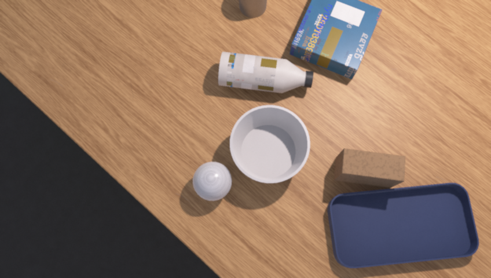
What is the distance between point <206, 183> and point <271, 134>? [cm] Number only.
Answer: 16
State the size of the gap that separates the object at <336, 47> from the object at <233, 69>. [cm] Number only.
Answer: 3
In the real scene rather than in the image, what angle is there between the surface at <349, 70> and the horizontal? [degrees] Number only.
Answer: 90
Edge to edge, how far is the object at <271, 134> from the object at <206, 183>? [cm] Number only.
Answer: 2
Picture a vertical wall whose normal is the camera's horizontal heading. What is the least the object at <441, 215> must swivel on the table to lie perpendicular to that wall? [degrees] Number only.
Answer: 86
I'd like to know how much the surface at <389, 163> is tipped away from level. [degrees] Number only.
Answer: 0
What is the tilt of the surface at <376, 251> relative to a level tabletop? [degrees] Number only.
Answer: 0
